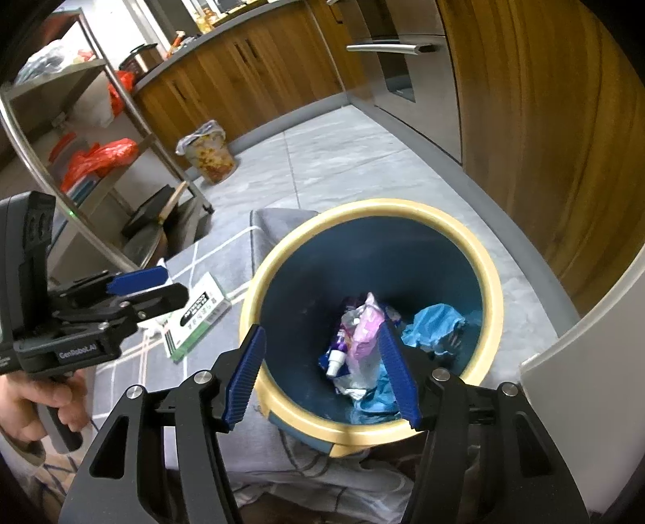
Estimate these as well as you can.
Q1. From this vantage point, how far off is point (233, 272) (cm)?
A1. 35.4

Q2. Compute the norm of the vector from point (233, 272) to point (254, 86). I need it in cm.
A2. 126.7

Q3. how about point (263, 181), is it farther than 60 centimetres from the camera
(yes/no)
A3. yes

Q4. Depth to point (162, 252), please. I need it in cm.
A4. 60.7

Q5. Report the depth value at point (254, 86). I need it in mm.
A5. 1077

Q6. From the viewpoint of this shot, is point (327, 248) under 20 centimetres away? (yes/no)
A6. no

